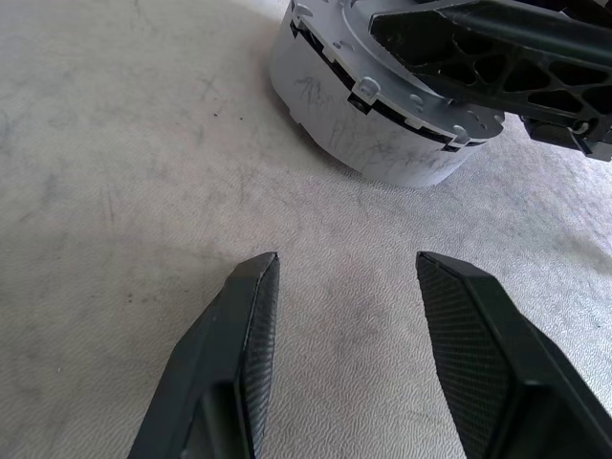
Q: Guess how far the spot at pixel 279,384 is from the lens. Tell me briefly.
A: Roughly 9.1 cm from the viewpoint.
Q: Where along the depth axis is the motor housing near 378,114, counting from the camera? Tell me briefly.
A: Estimated at 11.8 cm.
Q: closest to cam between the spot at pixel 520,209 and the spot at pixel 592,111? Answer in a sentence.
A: The closer one is the spot at pixel 592,111.
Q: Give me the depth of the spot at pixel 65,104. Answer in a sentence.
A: That's 10.5 cm.
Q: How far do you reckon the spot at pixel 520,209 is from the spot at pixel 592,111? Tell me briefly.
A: Just about 7.7 cm.
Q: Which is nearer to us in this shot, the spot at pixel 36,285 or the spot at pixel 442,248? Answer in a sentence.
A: That's the spot at pixel 36,285.
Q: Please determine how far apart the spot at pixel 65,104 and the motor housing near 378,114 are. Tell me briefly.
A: About 9.1 cm apart.
